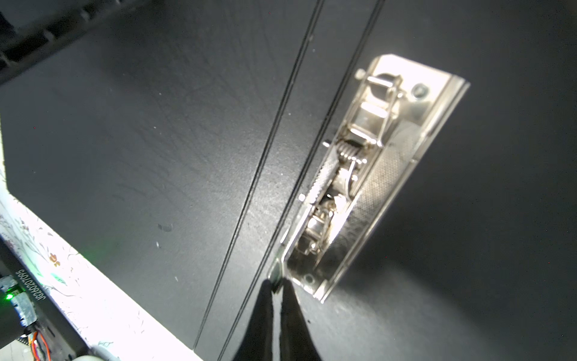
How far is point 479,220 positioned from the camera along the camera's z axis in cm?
7.2

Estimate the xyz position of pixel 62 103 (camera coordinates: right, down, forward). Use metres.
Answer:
(-0.150, -0.047, 0.141)

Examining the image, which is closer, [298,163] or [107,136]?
[298,163]

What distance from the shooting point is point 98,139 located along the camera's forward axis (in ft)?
0.444

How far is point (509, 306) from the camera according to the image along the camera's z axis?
0.074 meters

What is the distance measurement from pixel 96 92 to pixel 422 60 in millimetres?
172

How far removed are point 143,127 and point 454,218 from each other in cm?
15.6

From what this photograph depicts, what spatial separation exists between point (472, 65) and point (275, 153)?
73 millimetres

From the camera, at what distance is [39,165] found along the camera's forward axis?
17.0 cm

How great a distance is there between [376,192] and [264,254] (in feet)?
0.208

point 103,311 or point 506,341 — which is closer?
point 506,341

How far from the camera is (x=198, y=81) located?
10.0 centimetres

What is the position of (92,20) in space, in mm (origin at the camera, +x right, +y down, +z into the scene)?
(-78, -62, 85)

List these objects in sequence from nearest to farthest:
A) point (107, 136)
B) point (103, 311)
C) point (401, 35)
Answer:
point (401, 35) → point (107, 136) → point (103, 311)

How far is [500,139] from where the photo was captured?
0.215ft

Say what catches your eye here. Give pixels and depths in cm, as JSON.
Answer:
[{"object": "metal clamp", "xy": [368, 174], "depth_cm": 8.0}]

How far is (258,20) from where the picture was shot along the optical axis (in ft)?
0.274

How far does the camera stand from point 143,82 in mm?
112
